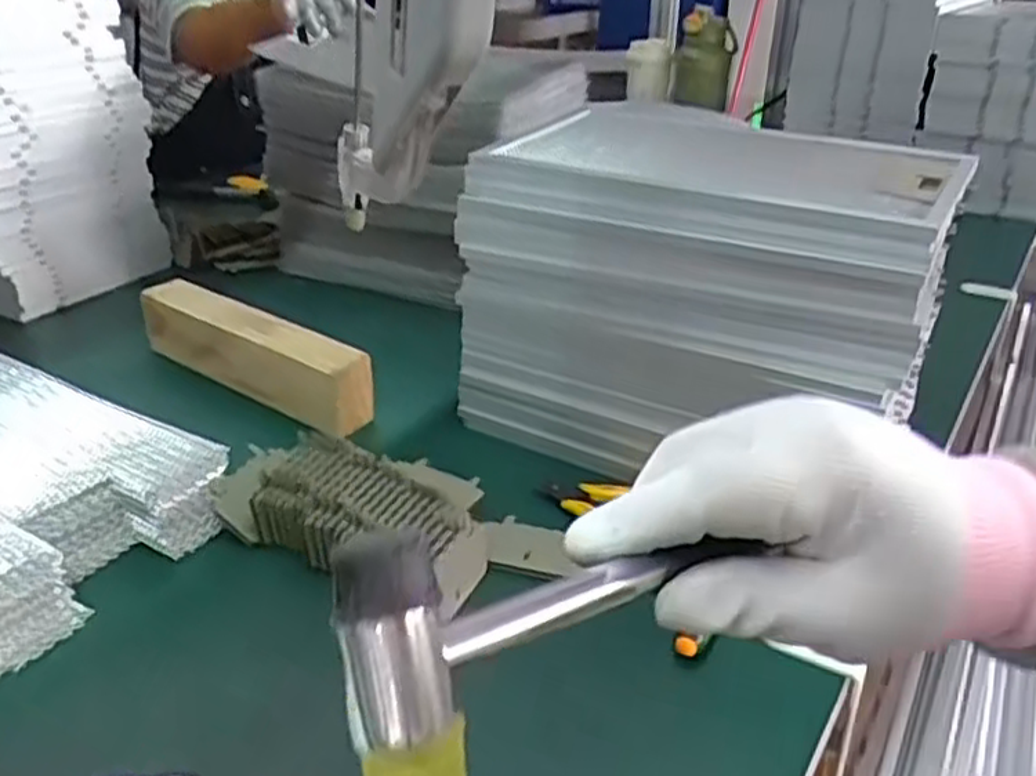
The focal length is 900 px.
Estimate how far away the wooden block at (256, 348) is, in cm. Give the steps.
Opposite edges: (142, 308), (374, 404)
Physical span ≈ 23.1 cm
Span in the image = √((374 - 142)² + (404 - 308)²) = 251 px
Distance = focal length · physical span / span in the image = 900 · 23.1 / 251 = 82.8 cm
